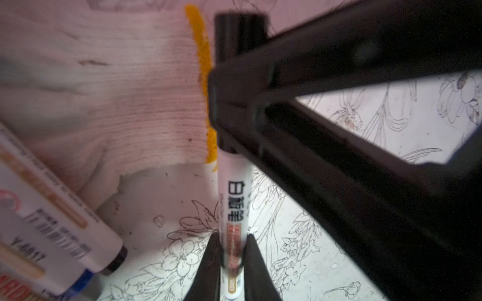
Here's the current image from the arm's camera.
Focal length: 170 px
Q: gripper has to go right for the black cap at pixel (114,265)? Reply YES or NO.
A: NO
